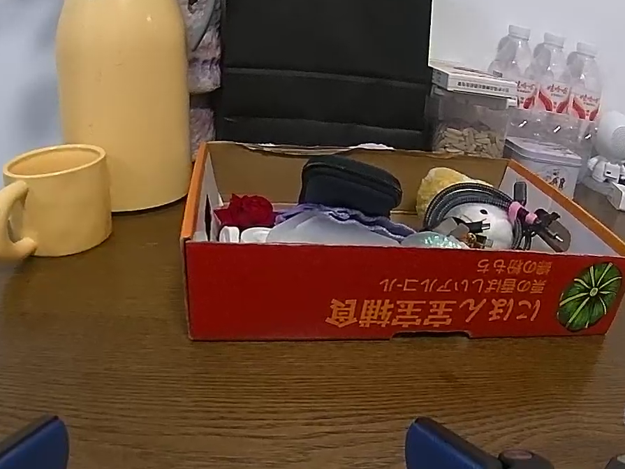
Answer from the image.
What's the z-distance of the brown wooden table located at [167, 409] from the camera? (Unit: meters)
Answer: 0.277 meters, roughly.
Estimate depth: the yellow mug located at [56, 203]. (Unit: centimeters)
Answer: About 40.6 centimeters from the camera.
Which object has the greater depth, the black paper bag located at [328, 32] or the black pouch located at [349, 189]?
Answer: The black paper bag is the farther one.
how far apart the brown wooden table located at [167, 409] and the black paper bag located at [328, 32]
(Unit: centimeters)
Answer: The distance is about 49.4 centimeters.
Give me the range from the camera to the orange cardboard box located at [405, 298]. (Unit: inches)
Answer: Somewhere near 12.2 inches.
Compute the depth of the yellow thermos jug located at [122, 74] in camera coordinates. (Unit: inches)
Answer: It's roughly 17.4 inches from the lens.
